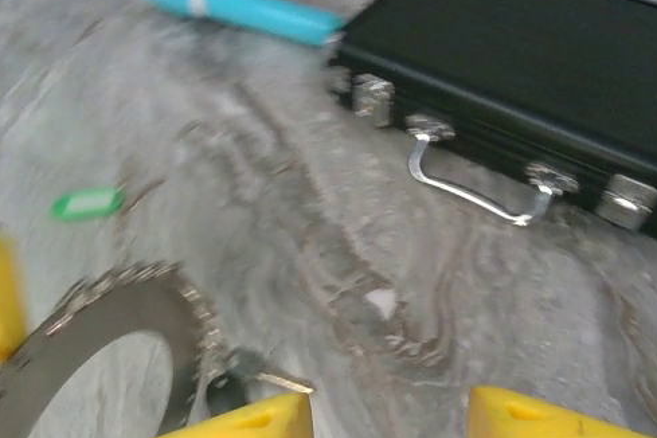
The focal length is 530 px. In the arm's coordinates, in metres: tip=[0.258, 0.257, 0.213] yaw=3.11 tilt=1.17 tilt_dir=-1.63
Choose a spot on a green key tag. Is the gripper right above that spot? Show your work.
Green key tag: at (98, 202)
Going straight down, the gripper lands: below the picture
Gap right in the picture ≈ -0.193 m
Gap up in the picture ≈ 0.220 m
Picture right, in the arm's axes = (cos(yaw), sin(yaw)) = (cos(3.11), sin(3.11)) = (-1.000, 0.032)
Picture up, in the arm's axes = (-sin(yaw), cos(yaw)) = (-0.032, -1.000)
Move = gap right * picture right + gap up * picture up = -0.193 * (-1.000, 0.032) + 0.220 * (-0.032, -1.000) = (0.186, -0.226) m
Goal = tip + move = (0.258, 0.257) + (0.186, -0.226) = (0.444, 0.031) m
Distance to move = sqrt(0.186^2 + (-0.226)^2) = 0.293 m
Lined up (within 0.02 m)? 0.293 >= 0.02, so no
